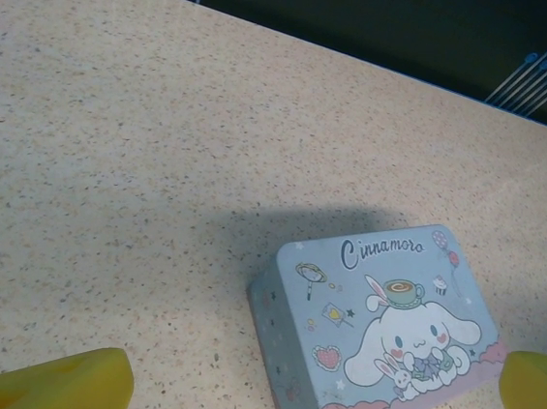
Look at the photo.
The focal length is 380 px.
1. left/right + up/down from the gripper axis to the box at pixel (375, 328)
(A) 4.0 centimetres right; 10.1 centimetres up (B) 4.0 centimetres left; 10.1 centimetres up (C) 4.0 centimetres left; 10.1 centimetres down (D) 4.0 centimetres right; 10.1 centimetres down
D
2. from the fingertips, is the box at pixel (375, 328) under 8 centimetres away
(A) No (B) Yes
A
